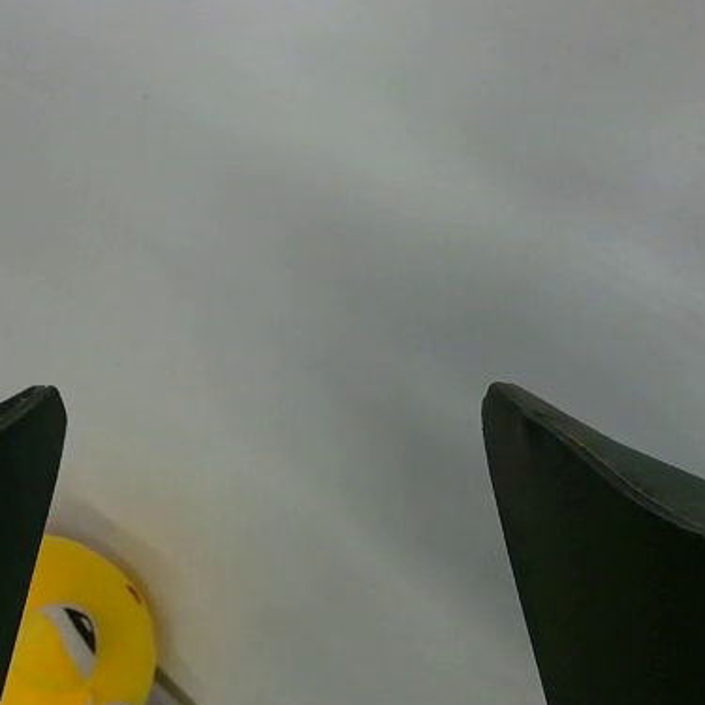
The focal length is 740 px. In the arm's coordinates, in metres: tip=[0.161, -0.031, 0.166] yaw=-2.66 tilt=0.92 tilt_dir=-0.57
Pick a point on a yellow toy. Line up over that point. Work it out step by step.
Yellow toy: pixel (81, 668)
Going straight down, the gripper lands at: (497, 323)
Offset right in the image: about -0.151 m
Offset up in the image: about -0.153 m
Image right, in the arm's axes = (cos(yaw), sin(yaw)) = (cos(-2.66), sin(-2.66)) = (-0.886, -0.463)
Image up, in the arm's axes = (-sin(yaw), cos(yaw)) = (0.463, -0.886)
Move = offset right * image right + offset up * image up = -0.151 * (-0.886, -0.463) + (-0.153) * (0.463, -0.886) = (0.063, 0.205) m
Target = tip + move = (0.161, -0.031) + (0.063, 0.205) = (0.224, 0.174) m
Distance to move = sqrt(0.063^2 + 0.205^2) = 0.214 m
Lined up already (within 0.02 m)? 0.214 >= 0.02, so no
